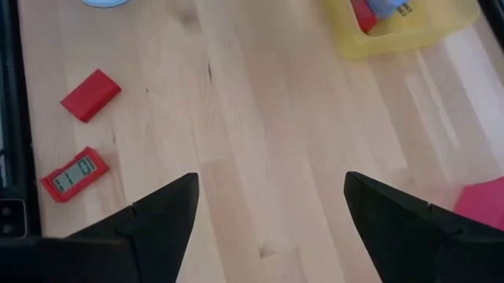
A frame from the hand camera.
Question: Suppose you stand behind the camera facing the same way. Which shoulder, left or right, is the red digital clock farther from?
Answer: right

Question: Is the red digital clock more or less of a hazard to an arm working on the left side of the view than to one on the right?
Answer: more

